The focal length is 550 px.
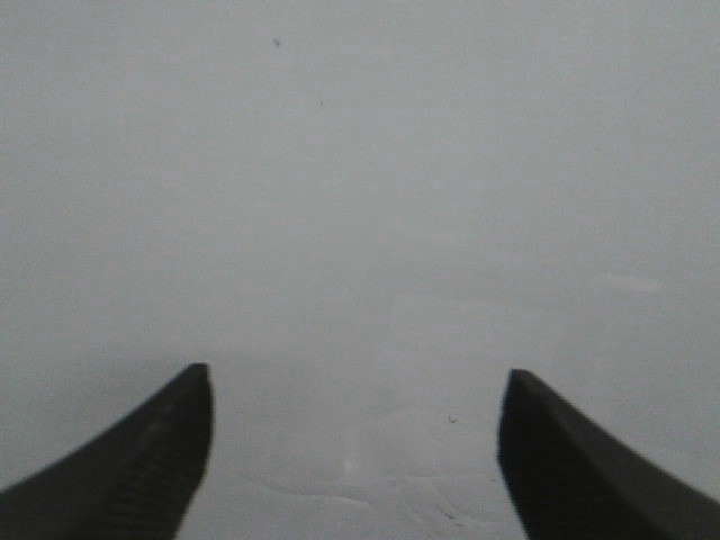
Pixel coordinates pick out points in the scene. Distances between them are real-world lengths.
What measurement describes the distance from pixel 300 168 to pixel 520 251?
9.1 cm

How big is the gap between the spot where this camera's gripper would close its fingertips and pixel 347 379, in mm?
118

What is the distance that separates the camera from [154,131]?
0.205m

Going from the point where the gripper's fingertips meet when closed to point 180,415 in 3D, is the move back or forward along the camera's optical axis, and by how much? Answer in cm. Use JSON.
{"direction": "back", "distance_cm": 2.5}

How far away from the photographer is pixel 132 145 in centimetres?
20.6

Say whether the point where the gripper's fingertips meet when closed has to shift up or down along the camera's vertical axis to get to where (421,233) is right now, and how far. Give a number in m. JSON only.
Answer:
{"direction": "up", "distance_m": 0.039}

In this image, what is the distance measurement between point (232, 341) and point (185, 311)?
22 millimetres

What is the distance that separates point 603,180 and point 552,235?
28 mm

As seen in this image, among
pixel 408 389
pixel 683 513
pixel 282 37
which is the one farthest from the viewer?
pixel 408 389

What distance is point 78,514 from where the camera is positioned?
2.49 inches

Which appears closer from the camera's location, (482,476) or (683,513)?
(683,513)

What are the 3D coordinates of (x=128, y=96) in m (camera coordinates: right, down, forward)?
(-0.084, -0.055, 0.202)

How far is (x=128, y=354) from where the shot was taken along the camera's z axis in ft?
0.735

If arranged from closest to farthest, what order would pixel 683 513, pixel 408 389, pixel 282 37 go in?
pixel 683 513
pixel 282 37
pixel 408 389

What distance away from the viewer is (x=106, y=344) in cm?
22.2

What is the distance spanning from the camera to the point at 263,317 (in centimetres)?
22.3

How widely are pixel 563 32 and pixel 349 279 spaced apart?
0.400 ft

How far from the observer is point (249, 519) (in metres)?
0.250

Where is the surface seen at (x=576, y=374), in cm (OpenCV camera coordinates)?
(9.0, 5.3, 23.4)

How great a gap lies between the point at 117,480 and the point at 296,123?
156mm

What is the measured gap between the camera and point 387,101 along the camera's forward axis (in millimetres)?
209

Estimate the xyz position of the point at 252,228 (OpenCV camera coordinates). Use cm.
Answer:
(-4.2, -0.7, 21.3)

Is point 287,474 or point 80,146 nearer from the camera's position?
point 80,146

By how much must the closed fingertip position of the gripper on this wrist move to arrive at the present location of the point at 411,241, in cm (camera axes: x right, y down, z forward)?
(2.0, -3.5, 10.1)

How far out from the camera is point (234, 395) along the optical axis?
0.763 feet

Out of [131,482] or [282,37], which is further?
[282,37]

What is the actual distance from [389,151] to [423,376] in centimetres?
9.5
